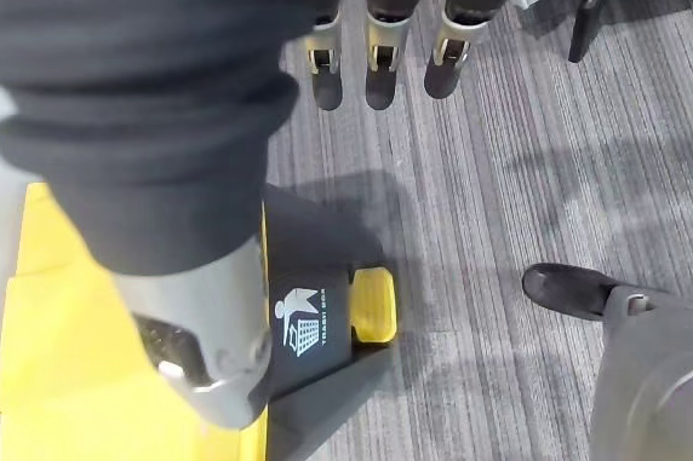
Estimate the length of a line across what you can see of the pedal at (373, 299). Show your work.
Real size ~ 12.0 cm
Opposite edges: (373, 268), (373, 343)
Apparent size = 343 - 268 = 75 px
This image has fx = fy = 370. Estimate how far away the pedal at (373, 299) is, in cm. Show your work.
Distance = focal length * real size / apparent size = 370 * 12.0 / 75 = 59.2 cm
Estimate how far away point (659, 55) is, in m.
0.548
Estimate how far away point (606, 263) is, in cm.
52.3
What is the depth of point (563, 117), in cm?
58.5
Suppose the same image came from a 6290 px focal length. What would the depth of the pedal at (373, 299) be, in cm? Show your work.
Distance = focal length * real size / apparent size = 6290 * 12.0 / 75 = 1006.4 cm
